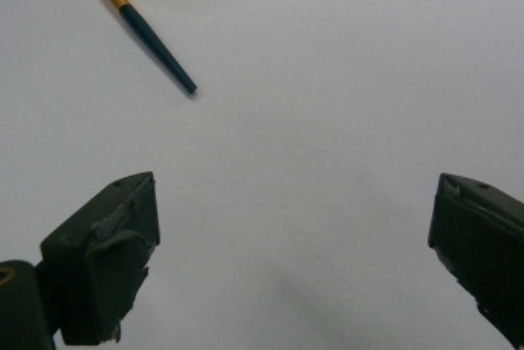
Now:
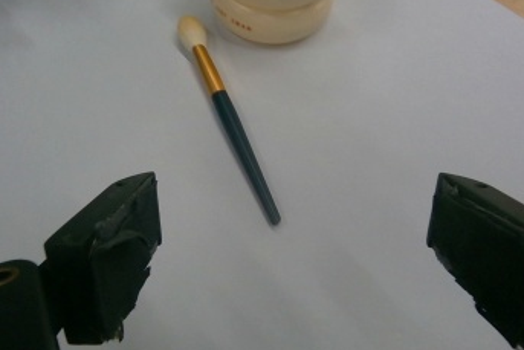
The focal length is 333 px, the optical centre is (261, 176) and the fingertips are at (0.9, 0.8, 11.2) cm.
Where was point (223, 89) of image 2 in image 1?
[128, 3]
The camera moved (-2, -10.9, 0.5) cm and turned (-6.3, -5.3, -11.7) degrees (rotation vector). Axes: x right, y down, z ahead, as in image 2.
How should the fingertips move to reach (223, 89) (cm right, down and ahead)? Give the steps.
Same point in image 1: (128, 3)
Lens distortion: small
Corrected for the turn = (128, 3) rotated by (6.3, 5.3, 11.7) degrees = (197, -62)
Disparity in y = -62 - 89 = -151 px
Pixels from centre = -62 - 176 = -238 px
Depth = (focal length * move down - pixels from centre * move ahead) / disparity = (333 * (-10.9) - (-238) * 0.5) / (-151) = (-3629.7 - (-119)) / (-151) = -3510.7 / (-151) = 23.2 cm
Right of the camera = (x - centre x) * depth / focal length = (223 - 261) * 23.2 / 333 = -2.6 cm
Down from the camera = (y - centre y) * depth / focal length = (89 - 176) * 23.2 / 333 = -6.1 cm
Offset = (right, down, depth) - fingertips = (-2.6, -6.1, 23.2) - (0.9, 0.8, 11.2) = (-3.5, -6.9, 12.0) cm
Between the fingers? no
